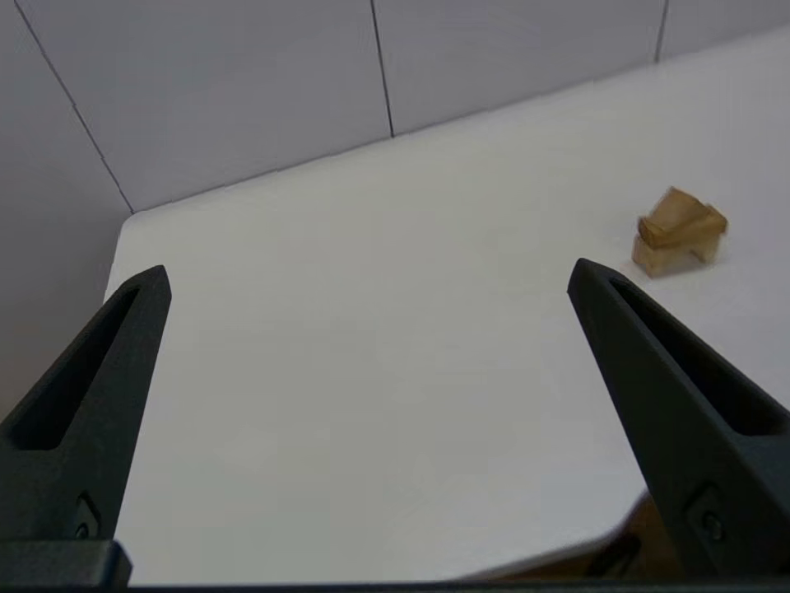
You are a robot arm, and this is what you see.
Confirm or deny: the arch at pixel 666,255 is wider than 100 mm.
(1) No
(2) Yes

1

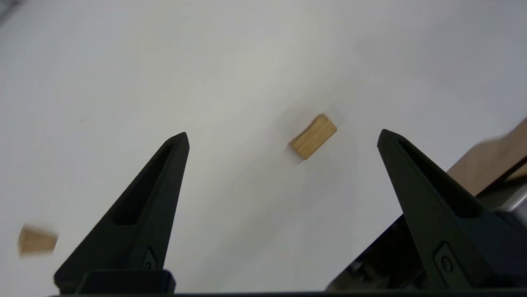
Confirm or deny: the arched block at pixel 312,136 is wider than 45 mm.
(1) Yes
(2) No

2

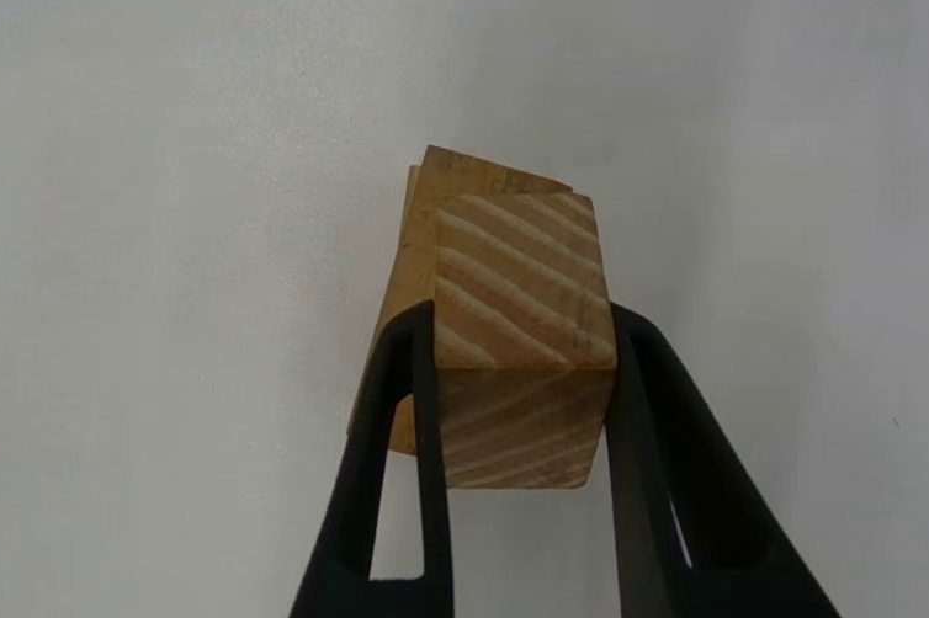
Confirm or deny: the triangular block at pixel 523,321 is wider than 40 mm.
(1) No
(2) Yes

1

